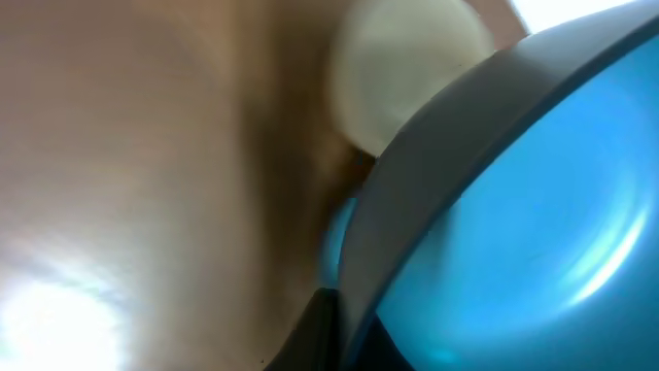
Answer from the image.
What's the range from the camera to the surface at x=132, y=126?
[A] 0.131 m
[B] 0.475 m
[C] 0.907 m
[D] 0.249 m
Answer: [D]
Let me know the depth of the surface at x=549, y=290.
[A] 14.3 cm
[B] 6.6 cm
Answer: [A]
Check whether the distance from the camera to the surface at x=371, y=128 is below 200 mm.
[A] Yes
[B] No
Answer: [B]
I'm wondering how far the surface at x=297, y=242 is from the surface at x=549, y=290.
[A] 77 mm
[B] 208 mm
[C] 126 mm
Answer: [B]
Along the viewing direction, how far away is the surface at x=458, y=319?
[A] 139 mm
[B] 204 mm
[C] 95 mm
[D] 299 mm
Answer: [A]
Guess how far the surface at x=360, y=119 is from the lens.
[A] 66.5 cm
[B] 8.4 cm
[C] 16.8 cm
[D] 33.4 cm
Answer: [D]
